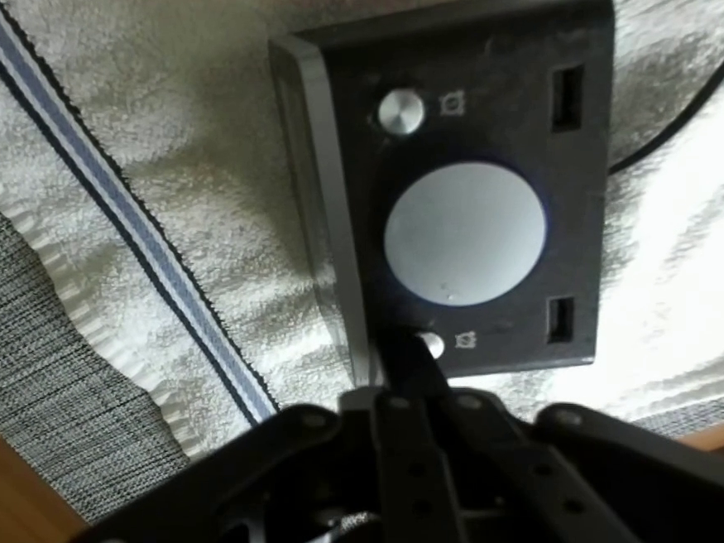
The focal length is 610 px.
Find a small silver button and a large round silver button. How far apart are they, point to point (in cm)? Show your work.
Small silver button: at (401, 112), depth ≈ 13.8 cm
Large round silver button: at (464, 234), depth ≈ 14.9 cm
Gap in the image plane ≈ 3.2 cm
Depth gap = 14.9 − 13.8 = 1.1 cm
Distance = √(gap in the image plane² + depth gap²) = √(3.2² + 1.1²) = 3.4 cm
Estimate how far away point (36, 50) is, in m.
0.203
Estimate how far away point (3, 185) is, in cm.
22.7
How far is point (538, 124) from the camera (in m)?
0.138
